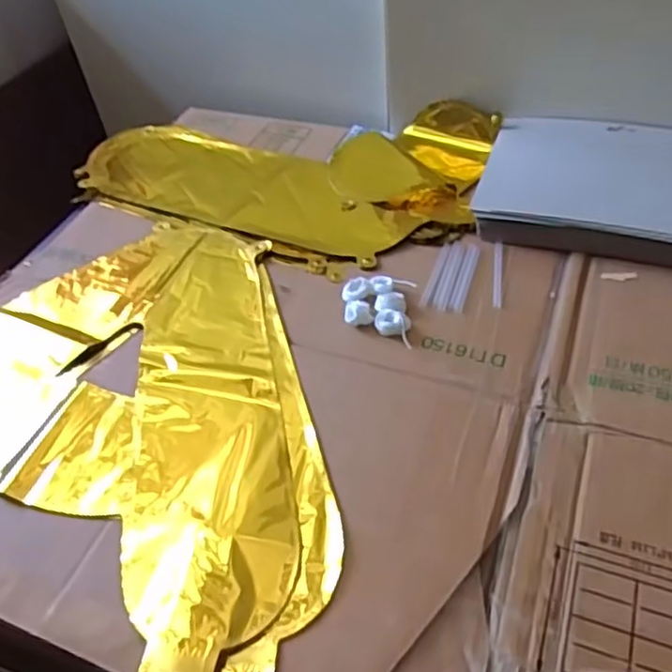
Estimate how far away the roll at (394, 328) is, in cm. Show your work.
Endpoints: (378, 311), (411, 348)
Actual size ≈ 3.7 cm
Size in the image = √((411 - 378)² + (348 - 311)²) = 50 px
Focal length ≈ 660 px
Depth = focal length · actual size / size in the image = 660 · 3.7 / 50 = 48.8 cm
